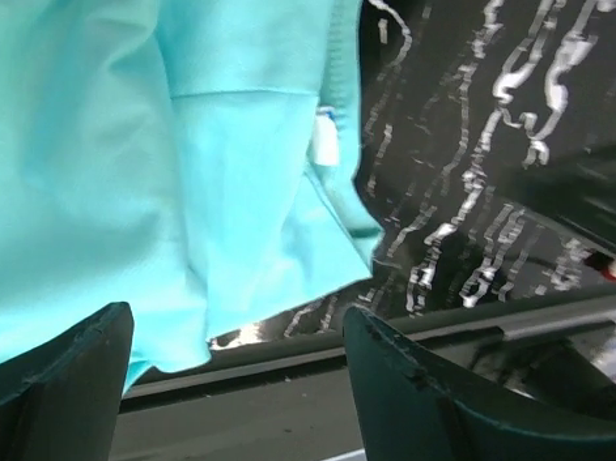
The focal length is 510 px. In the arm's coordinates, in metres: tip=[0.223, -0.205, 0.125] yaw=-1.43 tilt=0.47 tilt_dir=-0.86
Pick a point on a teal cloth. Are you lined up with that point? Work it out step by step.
Teal cloth: pixel (68, 118)
Where the gripper would land: (179, 221)
Offset right in the picture ≈ -0.031 m
Offset up in the picture ≈ 0.038 m
Picture right, in the arm's axes = (cos(yaw), sin(yaw)) = (cos(-1.43), sin(-1.43)) = (0.140, -0.990)
Picture up, in the arm's axes = (-sin(yaw), cos(yaw)) = (0.990, 0.140)
Move = offset right · picture right + offset up · picture up = -0.031 · (0.140, -0.990) + 0.038 · (0.990, 0.140) = (0.033, 0.036) m
Target = tip + move = (0.223, -0.205) + (0.033, 0.036) = (0.256, -0.169) m
Distance to move = √(0.033² + 0.036²) = 0.049 m
Lined up (within 0.02 m)? 0.049 ≥ 0.02, so no
